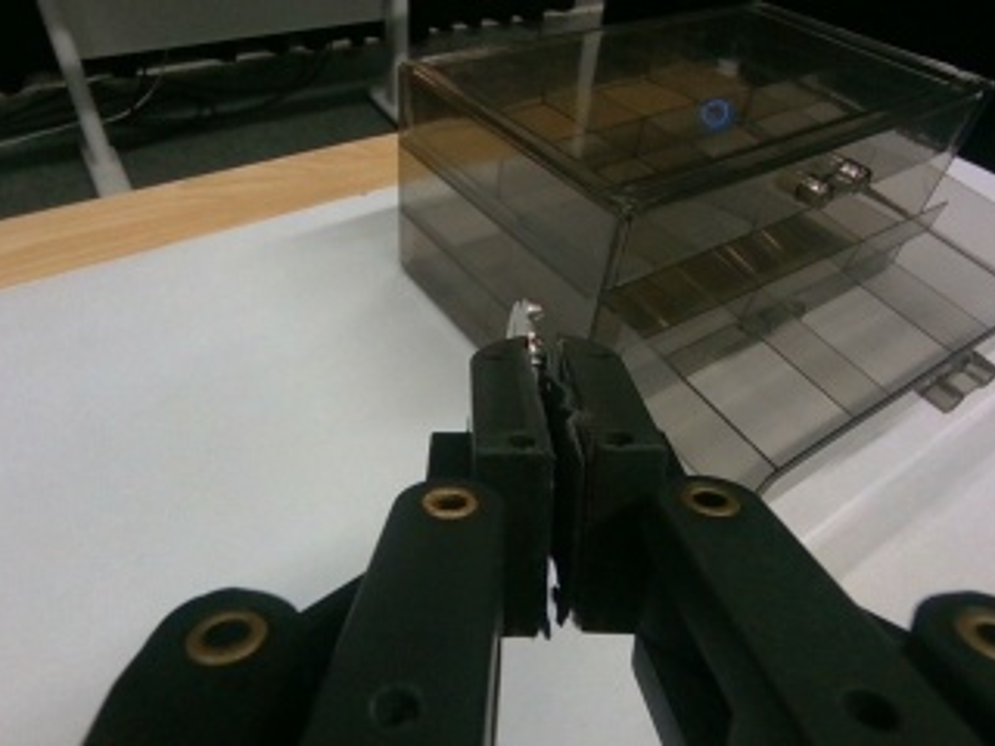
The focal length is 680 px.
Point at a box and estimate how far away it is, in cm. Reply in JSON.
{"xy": [676, 172], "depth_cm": 21.9}
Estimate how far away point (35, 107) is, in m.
1.761
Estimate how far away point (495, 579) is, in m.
0.062
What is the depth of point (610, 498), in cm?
7.9
